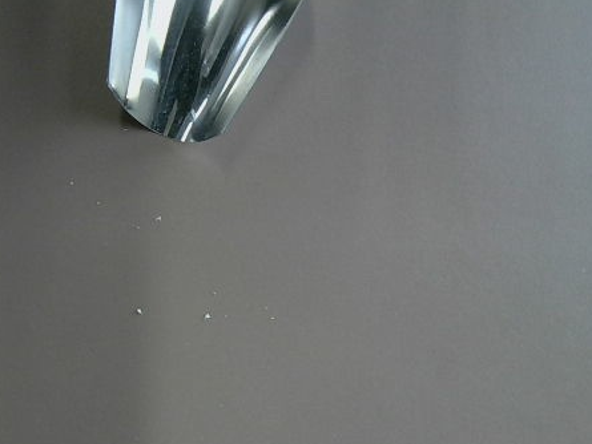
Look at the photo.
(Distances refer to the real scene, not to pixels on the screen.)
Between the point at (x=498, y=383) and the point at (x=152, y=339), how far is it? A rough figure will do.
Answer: 21cm.
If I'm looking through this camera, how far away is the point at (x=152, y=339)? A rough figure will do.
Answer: 36cm.
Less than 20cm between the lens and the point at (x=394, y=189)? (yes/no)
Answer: No.
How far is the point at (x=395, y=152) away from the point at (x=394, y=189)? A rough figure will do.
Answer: 2cm.
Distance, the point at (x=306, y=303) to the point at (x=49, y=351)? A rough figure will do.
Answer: 15cm.
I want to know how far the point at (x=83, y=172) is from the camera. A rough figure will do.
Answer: 35cm.
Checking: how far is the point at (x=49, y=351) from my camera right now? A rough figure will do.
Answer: 35cm.
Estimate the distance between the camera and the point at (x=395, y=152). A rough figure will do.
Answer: 36cm.
